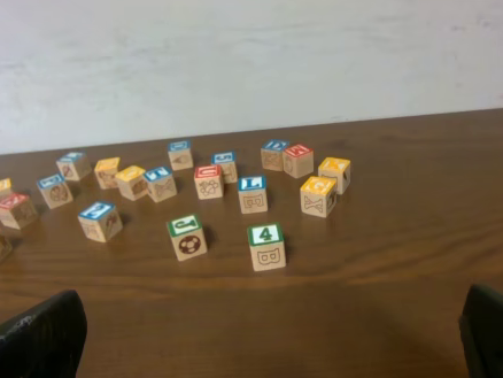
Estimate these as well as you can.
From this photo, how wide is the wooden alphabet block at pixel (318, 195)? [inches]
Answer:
1.4 inches
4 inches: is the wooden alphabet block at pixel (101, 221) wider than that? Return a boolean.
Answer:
false
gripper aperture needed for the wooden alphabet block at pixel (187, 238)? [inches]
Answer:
1.2 inches
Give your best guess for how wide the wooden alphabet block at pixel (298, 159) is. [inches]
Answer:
1.4 inches
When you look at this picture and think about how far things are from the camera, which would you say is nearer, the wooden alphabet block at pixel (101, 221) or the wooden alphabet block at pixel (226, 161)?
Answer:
the wooden alphabet block at pixel (101, 221)
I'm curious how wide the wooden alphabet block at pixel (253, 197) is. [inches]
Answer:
1.2 inches
